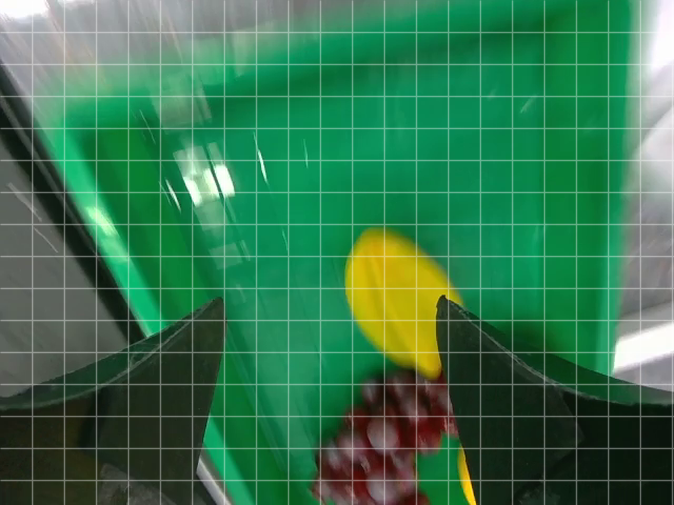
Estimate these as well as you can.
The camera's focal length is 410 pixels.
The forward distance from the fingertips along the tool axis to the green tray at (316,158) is 11 cm.
